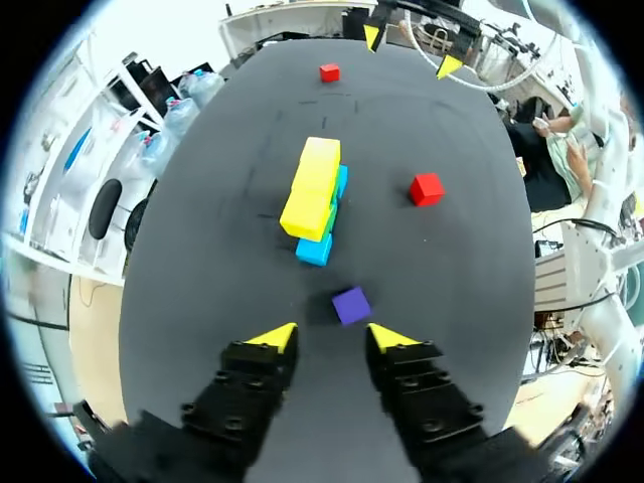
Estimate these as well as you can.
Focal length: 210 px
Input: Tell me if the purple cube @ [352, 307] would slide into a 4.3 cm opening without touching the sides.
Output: Yes.
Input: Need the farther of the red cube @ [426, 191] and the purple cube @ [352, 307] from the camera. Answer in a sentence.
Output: Between the red cube @ [426, 191] and the purple cube @ [352, 307], the more distant from the lens is the red cube.
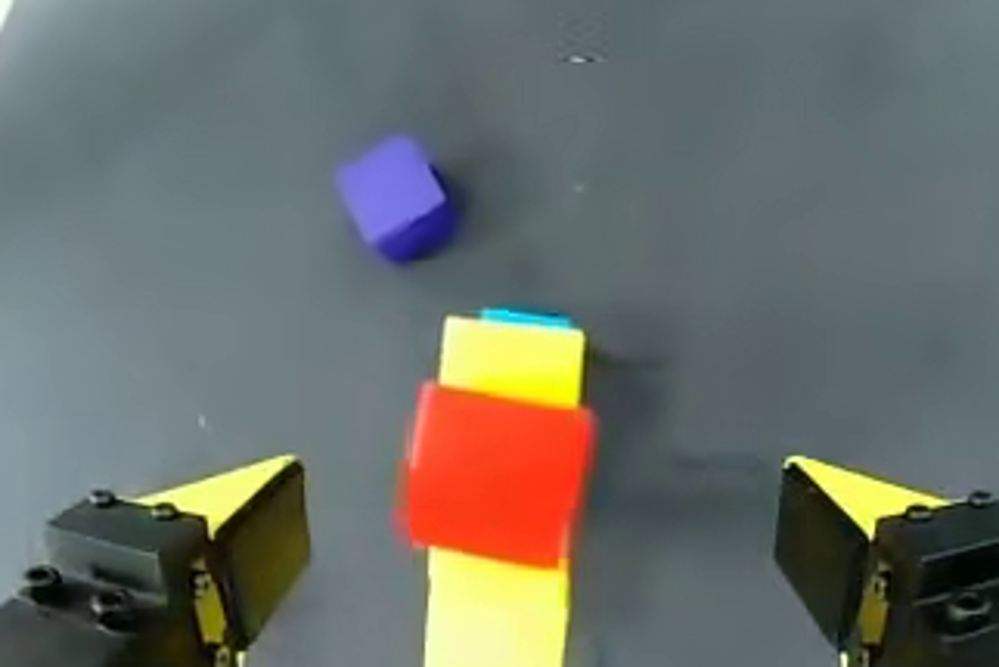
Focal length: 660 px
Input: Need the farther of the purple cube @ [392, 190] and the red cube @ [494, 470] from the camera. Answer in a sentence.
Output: Between the purple cube @ [392, 190] and the red cube @ [494, 470], the more distant from the lens is the purple cube.
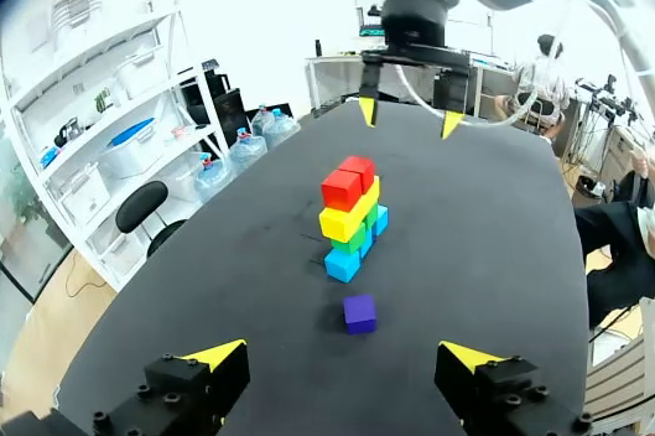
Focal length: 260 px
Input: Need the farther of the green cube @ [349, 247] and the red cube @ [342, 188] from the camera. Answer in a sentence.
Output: Between the green cube @ [349, 247] and the red cube @ [342, 188], the more distant from the lens is the green cube.
